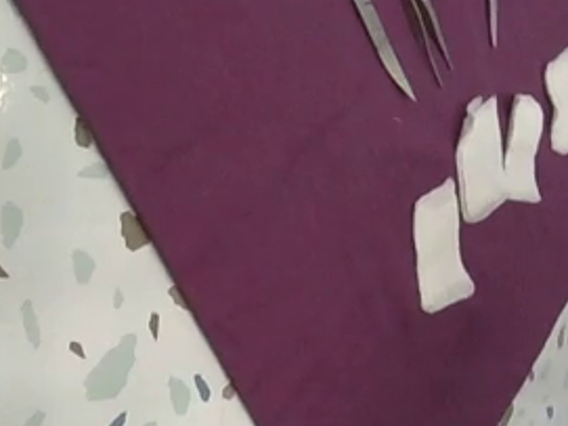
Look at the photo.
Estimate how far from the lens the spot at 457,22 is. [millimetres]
528 millimeters.

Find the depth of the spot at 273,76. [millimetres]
404 millimeters.

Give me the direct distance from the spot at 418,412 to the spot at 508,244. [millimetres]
145 millimeters.

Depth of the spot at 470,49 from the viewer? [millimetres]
542 millimeters.

